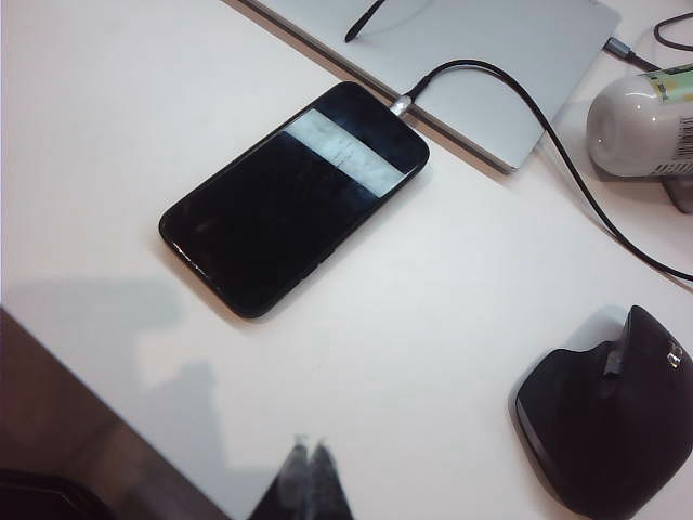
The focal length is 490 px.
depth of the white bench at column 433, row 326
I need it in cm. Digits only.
28.9
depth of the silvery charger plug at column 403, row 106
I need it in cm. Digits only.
33.4
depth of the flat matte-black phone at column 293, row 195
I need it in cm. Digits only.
29.6
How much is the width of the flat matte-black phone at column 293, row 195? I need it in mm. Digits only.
81
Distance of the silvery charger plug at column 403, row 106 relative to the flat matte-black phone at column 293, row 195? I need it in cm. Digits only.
10.2
